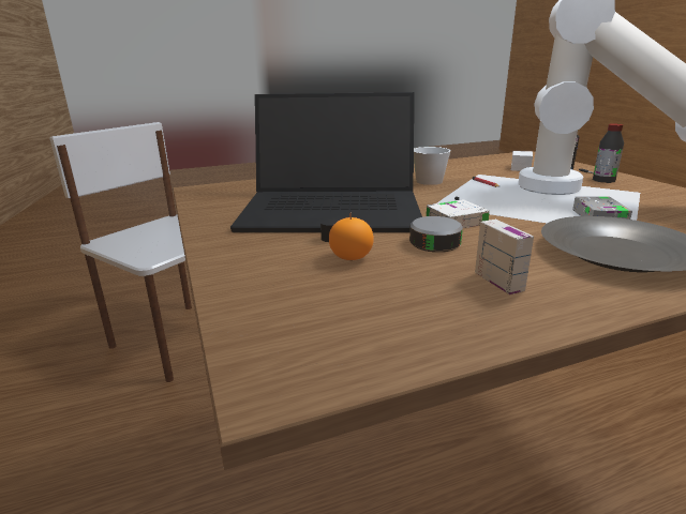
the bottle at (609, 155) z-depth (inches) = 43
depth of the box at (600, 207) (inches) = 33
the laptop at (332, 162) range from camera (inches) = 40
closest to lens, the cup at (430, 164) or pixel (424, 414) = cup at (430, 164)
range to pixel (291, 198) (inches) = 39
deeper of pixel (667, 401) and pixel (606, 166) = pixel (667, 401)
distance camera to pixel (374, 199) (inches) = 38
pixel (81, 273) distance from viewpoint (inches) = 101
